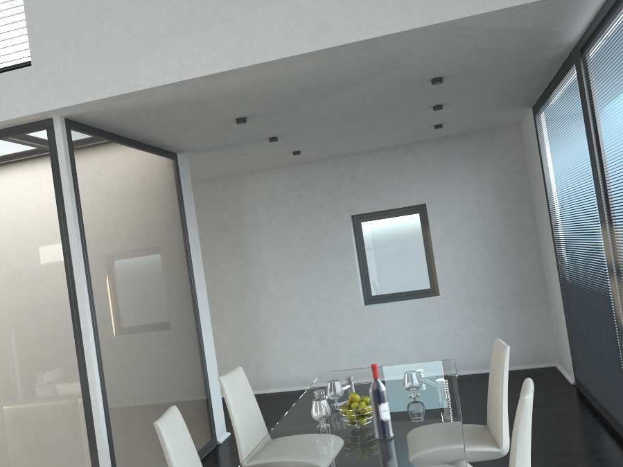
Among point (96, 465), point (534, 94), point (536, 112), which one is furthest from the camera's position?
point (536, 112)

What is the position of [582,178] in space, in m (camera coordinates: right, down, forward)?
(1.93, -0.39, 4.45)

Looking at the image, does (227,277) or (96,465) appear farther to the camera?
(227,277)

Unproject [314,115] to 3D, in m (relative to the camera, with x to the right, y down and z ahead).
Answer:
(0.02, -0.95, 4.98)

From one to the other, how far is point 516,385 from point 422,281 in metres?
1.66

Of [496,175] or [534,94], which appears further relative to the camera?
[496,175]

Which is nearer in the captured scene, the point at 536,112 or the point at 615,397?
the point at 615,397

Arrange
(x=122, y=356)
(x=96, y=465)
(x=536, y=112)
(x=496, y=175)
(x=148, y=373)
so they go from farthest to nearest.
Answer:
(x=496, y=175), (x=536, y=112), (x=148, y=373), (x=122, y=356), (x=96, y=465)

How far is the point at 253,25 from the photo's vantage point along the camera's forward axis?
349 centimetres

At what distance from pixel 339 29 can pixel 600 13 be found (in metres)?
1.45

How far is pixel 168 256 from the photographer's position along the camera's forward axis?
5.17 metres

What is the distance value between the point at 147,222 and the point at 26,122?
4.17ft

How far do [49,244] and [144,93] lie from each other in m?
1.17

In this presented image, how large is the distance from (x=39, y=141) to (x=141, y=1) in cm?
113

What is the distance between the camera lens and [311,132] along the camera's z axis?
5.65m

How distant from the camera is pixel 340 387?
3.39m

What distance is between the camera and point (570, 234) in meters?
5.20

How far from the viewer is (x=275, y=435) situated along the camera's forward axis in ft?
9.78

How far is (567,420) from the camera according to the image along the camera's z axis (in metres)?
4.90

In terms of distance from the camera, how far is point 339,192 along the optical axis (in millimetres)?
7339

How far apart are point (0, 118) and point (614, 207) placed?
3819mm

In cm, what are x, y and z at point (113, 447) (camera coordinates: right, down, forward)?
(-129, 139, 394)

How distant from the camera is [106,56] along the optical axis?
369cm
